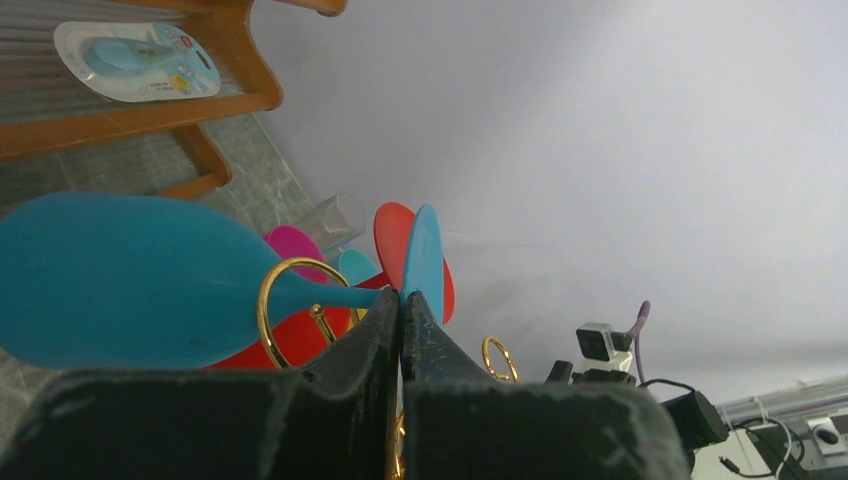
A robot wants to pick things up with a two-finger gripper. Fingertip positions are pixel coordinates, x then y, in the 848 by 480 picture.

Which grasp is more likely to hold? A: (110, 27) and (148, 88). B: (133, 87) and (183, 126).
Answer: A

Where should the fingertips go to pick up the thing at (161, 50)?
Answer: [[117, 29], [151, 87]]

